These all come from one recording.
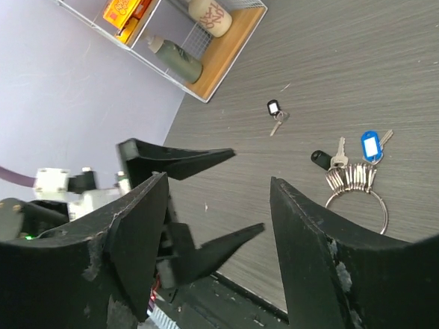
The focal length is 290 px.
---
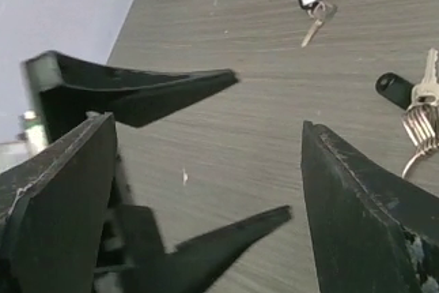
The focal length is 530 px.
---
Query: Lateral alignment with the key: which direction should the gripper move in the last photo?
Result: right
